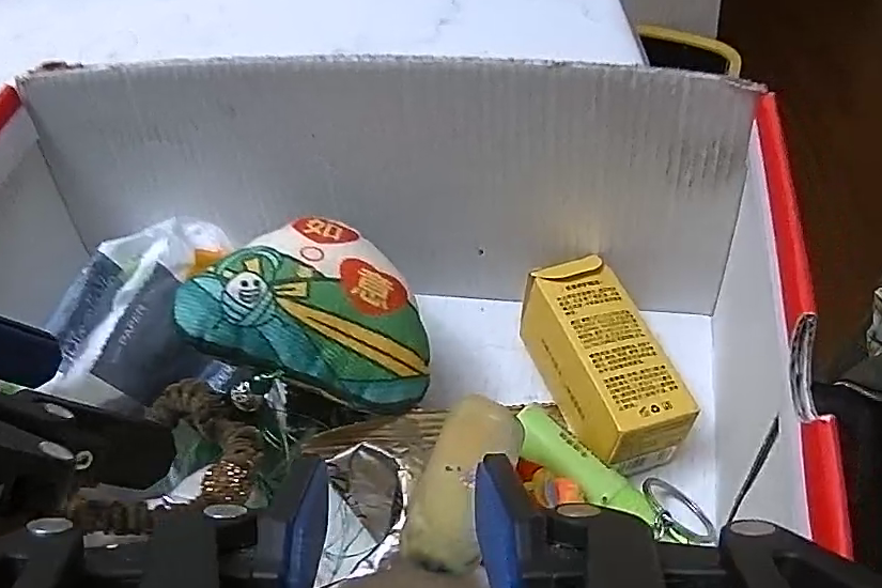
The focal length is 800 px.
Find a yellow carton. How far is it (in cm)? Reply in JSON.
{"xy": [614, 382], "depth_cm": 24.8}
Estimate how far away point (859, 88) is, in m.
1.636
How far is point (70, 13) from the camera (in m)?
0.572
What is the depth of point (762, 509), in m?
0.183
